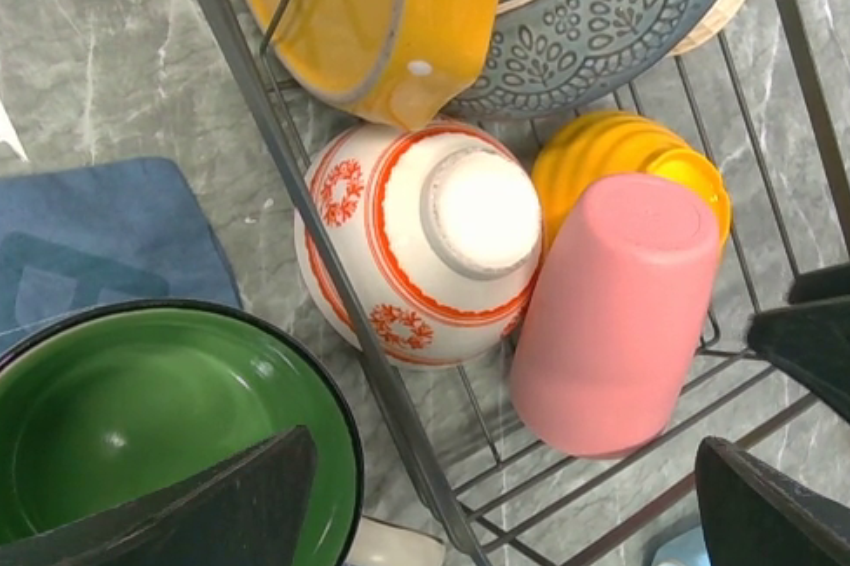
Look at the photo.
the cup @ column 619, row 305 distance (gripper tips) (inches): 4.3
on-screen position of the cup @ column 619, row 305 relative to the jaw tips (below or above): above
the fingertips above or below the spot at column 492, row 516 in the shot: above
